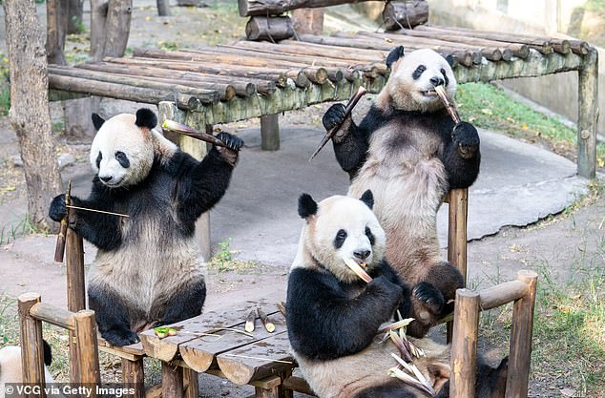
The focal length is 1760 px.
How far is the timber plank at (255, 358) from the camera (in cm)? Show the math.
Edge pixels: (222, 373), (290, 348)
Physical size ≈ 34.4 cm
Apparent size = sqrt((290 - 222)^2 + (373 - 348)^2) = 72 px
Depth = focal length * physical size / apparent size = 1760 * 34.4 / 72 = 840.9 cm
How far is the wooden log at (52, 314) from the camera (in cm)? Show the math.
Edge pixels: (30, 308), (75, 324)
Physical size ≈ 22.0 cm
Apparent size = sqrt((75 - 30)^2 + (324 - 308)^2) = 48 px
Depth = focal length * physical size / apparent size = 1760 * 22.0 / 48 = 806.7 cm
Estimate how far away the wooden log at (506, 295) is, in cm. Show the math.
Edge pixels: (479, 302), (527, 286)
Physical size ≈ 22.5 cm
Apparent size = sqrt((527 - 479)^2 + (302 - 286)^2) = 51 px
Depth = focal length * physical size / apparent size = 1760 * 22.5 / 51 = 776.5 cm
